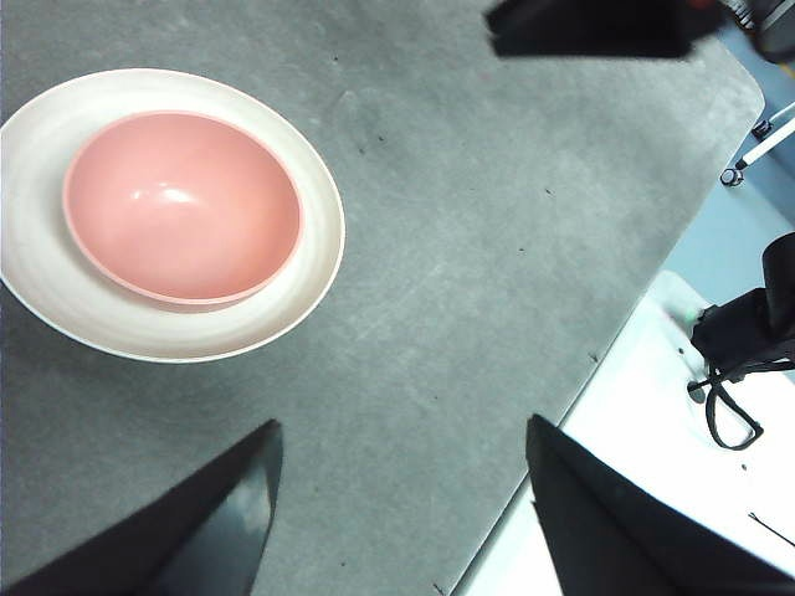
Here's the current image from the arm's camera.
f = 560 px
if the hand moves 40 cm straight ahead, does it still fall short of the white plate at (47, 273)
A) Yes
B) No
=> B) No
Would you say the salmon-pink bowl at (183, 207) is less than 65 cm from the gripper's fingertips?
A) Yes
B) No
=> A) Yes
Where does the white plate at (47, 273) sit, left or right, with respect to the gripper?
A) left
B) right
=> A) left
